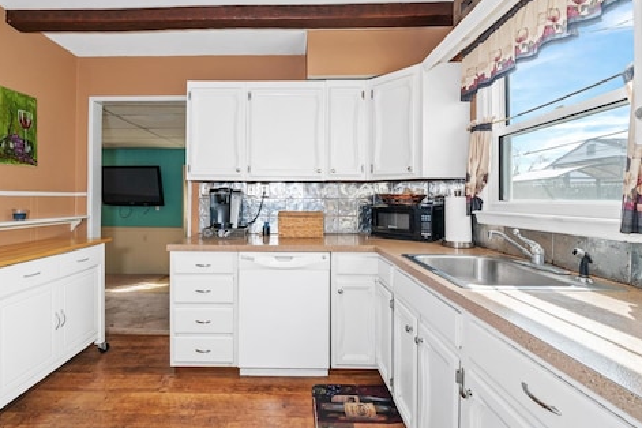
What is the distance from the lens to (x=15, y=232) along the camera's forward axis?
2.33m

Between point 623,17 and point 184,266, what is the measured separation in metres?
2.43

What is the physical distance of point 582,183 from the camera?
1.58m

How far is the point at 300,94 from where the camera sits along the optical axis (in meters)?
2.65

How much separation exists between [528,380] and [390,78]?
2.12m

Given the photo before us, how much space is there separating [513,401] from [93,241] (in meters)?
2.63

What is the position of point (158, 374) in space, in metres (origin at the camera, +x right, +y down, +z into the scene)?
(-1.11, 1.07, 2.38)

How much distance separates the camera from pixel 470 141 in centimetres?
226

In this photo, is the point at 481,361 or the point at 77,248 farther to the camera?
the point at 77,248

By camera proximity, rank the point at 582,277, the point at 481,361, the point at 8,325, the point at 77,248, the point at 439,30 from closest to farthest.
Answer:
the point at 481,361
the point at 582,277
the point at 8,325
the point at 77,248
the point at 439,30

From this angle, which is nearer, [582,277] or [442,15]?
[582,277]

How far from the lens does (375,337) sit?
238 centimetres

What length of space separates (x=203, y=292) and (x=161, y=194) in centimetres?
475

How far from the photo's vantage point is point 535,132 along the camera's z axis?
1.89m

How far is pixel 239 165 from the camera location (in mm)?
2671

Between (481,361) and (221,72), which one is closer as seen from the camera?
(481,361)

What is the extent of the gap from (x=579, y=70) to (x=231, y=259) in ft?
6.73

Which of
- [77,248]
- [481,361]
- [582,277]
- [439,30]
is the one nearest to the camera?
[481,361]

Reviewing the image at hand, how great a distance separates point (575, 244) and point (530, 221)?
232 millimetres

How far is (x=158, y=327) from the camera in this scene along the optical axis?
3.20m

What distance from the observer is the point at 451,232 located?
226 cm

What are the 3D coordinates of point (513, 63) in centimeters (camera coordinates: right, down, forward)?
(89, -71, 172)

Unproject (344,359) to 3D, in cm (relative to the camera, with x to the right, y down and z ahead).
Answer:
(14, 94, 240)
